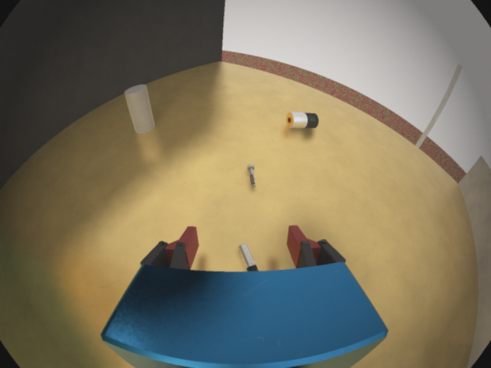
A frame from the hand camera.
To face the battery seen at 247,257 head-on, the hand should translate 5 mm right and 29 mm down.
From the lens, the bolt seen at 251,174 is about 248 mm away.
The TCP, moving up or down in the tool frame to center on the bolt seen at 251,174, needs to go 32 mm up.
Per the wrist feed, pointing the jaws at the cylinder seen at 140,108 needs a move up.
To bring the jaws onto the battery seen at 302,120 vertically in the wrist view, the gripper should travel 116 mm up.
The depth of the battery seen at 302,120 is 328 mm.
The left/right displacement of the bolt seen at 251,174 relative to the tool tip is 13 mm right.
The distance between the lens and the cylinder seen at 140,108 is 265 mm.
